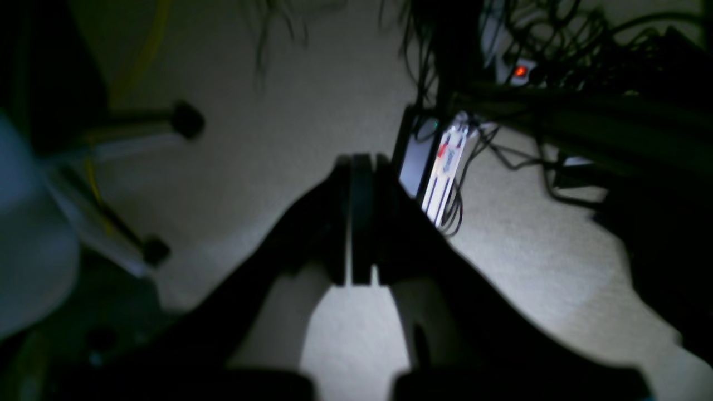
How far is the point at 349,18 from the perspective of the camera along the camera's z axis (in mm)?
628

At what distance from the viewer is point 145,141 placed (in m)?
0.734

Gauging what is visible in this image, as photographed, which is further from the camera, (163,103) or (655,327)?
(655,327)

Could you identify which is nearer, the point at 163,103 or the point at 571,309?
the point at 163,103

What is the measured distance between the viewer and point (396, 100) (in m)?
0.689

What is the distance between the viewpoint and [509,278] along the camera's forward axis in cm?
94.3

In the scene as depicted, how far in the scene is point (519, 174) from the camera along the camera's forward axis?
2.643ft

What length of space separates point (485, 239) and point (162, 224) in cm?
90.6

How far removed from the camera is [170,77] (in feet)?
2.234

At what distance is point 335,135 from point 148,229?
1.915ft

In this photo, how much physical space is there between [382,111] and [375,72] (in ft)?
0.279

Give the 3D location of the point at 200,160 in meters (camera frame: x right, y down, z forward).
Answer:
(-0.403, -0.107, 0.750)

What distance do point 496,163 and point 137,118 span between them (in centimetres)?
89.4

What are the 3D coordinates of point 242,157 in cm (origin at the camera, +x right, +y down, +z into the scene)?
(-29.7, -11.4, 74.6)

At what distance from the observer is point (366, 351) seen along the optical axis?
99.2 centimetres

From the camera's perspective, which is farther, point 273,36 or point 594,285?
point 594,285

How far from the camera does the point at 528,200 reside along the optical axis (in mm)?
841

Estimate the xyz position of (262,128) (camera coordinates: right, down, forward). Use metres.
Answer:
(-0.237, -0.177, 0.718)

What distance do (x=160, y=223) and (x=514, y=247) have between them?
101.0cm

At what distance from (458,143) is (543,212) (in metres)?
0.363

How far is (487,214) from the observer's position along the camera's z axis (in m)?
0.857
